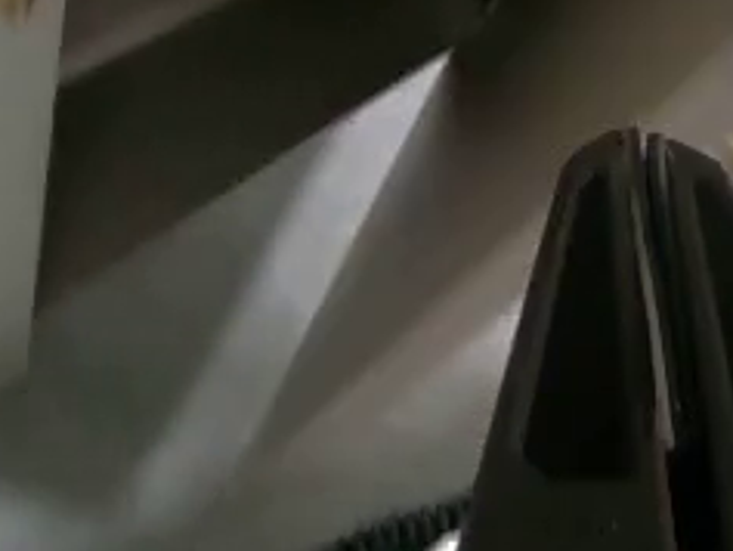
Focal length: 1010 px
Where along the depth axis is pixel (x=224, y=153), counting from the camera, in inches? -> 29.4 in, roughly.
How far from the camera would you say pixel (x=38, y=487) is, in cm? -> Looks like 70.2 cm.
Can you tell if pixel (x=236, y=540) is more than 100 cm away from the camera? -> Nope
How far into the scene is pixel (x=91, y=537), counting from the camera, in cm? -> 70.6 cm or so.
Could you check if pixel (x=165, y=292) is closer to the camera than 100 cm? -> Yep
